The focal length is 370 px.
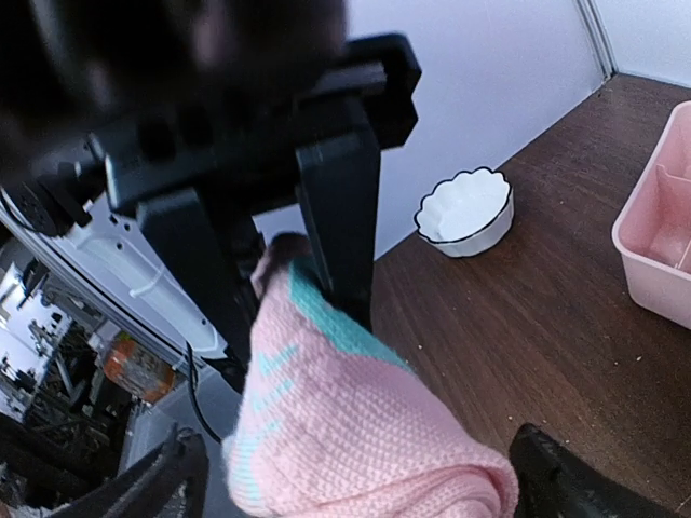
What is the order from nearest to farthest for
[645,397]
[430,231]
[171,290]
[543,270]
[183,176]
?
[183,176] < [645,397] < [171,290] < [543,270] < [430,231]

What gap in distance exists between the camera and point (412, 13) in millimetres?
454

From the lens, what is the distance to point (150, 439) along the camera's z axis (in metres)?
0.60

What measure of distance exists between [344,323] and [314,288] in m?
0.01

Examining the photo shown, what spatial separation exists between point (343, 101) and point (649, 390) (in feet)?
1.03

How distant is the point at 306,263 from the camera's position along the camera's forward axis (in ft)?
0.32

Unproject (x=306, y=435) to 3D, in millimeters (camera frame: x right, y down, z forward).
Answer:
(-8, 32, 59)

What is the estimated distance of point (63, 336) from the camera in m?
2.78

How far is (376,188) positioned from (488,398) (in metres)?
0.30

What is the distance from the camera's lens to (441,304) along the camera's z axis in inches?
16.87

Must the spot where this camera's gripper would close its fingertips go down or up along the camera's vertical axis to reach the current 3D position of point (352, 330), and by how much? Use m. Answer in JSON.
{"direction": "up", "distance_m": 0.037}

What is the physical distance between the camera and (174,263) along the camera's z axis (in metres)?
0.09

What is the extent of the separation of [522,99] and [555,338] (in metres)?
0.44

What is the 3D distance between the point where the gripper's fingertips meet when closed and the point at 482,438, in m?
0.25

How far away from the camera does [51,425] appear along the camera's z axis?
6.917 feet

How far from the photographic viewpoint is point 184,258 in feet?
0.28

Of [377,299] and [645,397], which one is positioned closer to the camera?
[645,397]

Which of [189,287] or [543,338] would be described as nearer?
[189,287]

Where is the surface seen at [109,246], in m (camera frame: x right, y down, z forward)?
(-0.209, -0.009, 0.271)

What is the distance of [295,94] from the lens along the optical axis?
86 mm

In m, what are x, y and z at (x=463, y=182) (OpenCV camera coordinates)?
(0.162, -0.106, 0.503)

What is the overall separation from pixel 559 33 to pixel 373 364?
704 millimetres

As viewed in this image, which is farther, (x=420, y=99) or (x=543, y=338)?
(x=420, y=99)

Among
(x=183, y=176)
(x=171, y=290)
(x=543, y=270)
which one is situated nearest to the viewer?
(x=183, y=176)

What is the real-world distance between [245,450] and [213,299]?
41mm

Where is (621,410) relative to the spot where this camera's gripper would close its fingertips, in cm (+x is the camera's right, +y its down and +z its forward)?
(21.7, 7.0, 12.9)

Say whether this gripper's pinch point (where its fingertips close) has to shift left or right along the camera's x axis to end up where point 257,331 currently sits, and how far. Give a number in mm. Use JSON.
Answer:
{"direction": "left", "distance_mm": 25}
